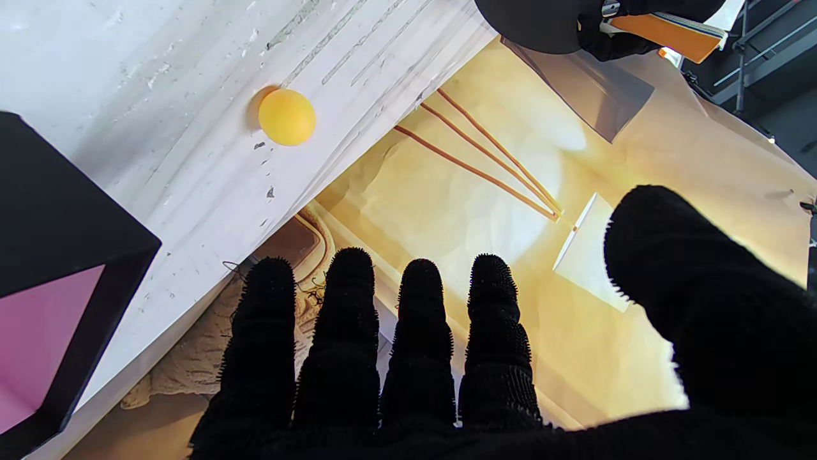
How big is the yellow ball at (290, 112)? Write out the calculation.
Physical size ≈ 3.8 cm
Endpoints: (268, 135), (306, 98)
Apparent size = √((306 - 268)² + (135 - 98)²) = 53 px
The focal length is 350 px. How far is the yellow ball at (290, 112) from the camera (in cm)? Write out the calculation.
Distance = focal length · physical size / apparent size = 350 · 3.8 / 53 = 25.1 cm
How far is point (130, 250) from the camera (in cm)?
11.2
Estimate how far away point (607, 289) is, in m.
0.679
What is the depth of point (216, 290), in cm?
50.0
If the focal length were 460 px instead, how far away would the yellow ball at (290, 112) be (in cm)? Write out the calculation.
Distance = focal length · physical size / apparent size = 460 · 3.8 / 53 = 33.0 cm
